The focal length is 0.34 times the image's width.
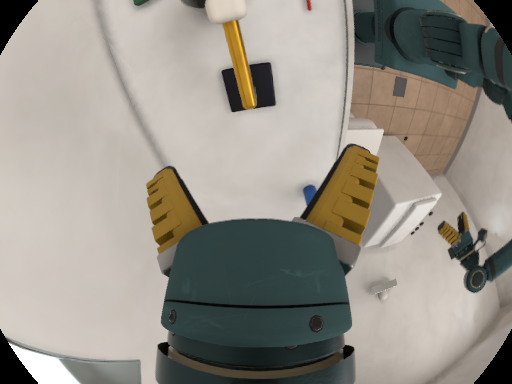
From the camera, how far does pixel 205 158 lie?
595mm

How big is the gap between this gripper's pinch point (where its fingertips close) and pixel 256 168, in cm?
52.7

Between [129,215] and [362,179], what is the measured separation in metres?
0.518

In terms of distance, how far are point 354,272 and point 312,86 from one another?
162.1cm

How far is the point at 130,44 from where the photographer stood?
26.5 centimetres

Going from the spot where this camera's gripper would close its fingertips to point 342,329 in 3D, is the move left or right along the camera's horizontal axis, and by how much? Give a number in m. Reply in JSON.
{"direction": "right", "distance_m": 0.020}

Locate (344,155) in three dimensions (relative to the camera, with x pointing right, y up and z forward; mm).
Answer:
(51, 21, 91)

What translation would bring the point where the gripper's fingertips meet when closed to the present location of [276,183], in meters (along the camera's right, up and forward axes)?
(0.081, 0.020, 0.585)

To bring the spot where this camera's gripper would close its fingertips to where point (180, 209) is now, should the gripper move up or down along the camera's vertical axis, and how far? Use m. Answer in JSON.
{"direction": "down", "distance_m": 0.023}

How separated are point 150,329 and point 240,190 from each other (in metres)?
0.621

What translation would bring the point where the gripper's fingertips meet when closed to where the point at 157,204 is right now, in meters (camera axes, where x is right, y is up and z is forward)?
(-0.057, -0.022, -0.030)

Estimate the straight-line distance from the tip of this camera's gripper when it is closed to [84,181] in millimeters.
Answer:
399

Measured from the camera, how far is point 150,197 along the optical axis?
3.51 inches

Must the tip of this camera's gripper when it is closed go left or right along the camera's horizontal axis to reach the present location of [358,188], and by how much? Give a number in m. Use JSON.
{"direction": "right", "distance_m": 0.044}

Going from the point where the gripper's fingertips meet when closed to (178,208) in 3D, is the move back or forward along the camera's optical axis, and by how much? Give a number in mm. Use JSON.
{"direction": "back", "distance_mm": 37}

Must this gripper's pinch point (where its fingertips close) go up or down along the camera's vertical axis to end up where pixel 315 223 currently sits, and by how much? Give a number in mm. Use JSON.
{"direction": "down", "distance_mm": 27}

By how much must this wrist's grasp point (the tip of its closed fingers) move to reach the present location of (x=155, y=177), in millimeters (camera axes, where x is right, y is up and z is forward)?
(-69, -5, -14)

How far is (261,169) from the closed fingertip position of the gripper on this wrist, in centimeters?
53.1

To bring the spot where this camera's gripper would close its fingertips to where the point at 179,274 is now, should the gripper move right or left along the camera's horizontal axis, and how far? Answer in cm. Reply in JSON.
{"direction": "left", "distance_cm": 2.3}

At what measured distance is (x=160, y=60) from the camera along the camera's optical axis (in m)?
0.326
